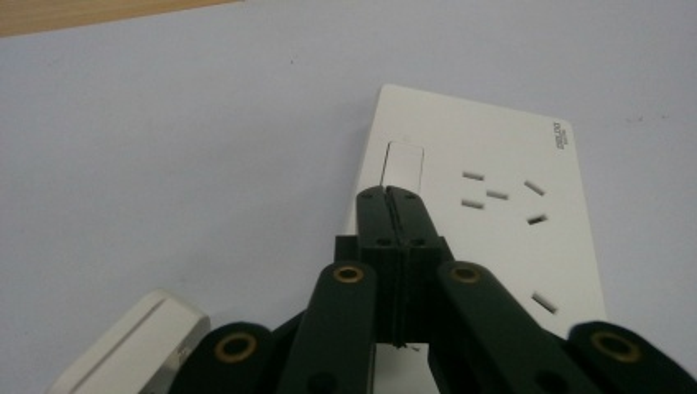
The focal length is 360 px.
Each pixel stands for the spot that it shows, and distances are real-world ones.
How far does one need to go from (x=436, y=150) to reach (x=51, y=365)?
15.0 cm

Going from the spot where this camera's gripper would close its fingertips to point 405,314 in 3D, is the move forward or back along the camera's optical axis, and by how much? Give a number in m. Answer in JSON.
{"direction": "back", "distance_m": 0.035}

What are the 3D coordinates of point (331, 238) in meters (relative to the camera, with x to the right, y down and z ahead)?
(-0.007, 0.017, 0.143)

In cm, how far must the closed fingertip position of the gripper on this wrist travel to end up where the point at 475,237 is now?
3.5

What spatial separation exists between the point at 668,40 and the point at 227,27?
11.30 inches

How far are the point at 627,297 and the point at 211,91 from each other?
0.681 feet

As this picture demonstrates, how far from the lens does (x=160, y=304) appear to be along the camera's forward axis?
0.307 ft

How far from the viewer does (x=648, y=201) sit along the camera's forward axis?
165 mm

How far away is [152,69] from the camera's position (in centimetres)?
18.7

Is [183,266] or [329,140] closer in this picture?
[183,266]

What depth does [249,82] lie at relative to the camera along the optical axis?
7.37 inches

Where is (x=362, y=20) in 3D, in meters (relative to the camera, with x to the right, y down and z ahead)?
(0.009, -0.112, 0.225)

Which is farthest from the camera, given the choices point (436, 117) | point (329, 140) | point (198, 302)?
point (329, 140)

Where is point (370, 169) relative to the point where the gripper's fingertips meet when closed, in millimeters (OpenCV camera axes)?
(-2, -18, 19)

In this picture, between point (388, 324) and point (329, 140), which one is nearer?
point (388, 324)

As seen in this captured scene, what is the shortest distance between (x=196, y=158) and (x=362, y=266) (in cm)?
11.6

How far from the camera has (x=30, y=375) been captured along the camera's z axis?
111 millimetres

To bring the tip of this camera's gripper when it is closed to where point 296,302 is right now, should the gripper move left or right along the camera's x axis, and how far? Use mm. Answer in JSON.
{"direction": "left", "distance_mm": 28}

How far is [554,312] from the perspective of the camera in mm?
110

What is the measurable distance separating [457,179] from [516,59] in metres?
0.127

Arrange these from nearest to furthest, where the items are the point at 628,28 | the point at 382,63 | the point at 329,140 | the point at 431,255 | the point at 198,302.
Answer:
the point at 431,255, the point at 198,302, the point at 329,140, the point at 382,63, the point at 628,28

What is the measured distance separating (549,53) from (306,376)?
9.65 inches

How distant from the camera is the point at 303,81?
0.628ft

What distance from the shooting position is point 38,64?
0.597 ft

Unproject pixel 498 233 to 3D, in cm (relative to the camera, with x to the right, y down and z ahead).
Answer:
(5.2, 1.3, 12.2)

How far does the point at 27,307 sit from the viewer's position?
4.76 inches

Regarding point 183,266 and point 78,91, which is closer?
point 183,266
